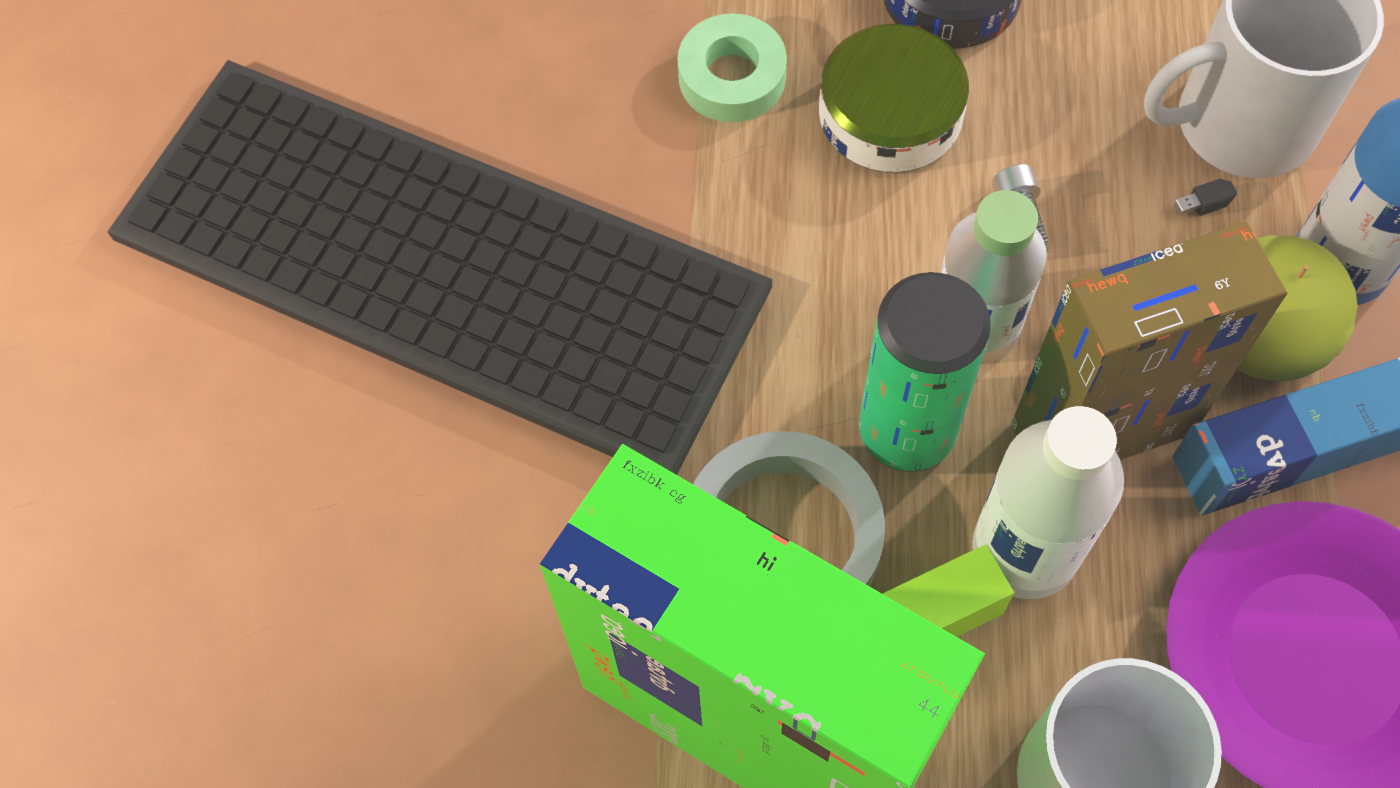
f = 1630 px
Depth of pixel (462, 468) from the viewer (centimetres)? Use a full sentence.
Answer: The distance between the camera and pixel (462, 468) comes out to 88.1 centimetres.
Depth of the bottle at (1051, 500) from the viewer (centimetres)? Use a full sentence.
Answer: The distance between the camera and the bottle at (1051, 500) comes out to 73.9 centimetres.
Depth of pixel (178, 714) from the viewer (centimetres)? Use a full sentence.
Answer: The distance between the camera and pixel (178, 714) comes out to 83.0 centimetres.
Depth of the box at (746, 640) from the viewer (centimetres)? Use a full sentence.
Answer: The distance between the camera and the box at (746, 640) comes out to 62.9 centimetres.
